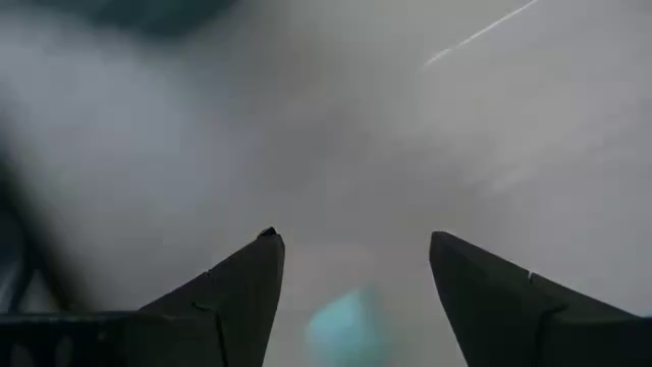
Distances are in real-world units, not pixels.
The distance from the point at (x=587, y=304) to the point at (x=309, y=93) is 6 in.
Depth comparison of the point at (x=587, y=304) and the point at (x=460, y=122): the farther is the point at (x=460, y=122).
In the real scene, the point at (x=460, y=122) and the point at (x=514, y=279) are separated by 4 in, point to point.
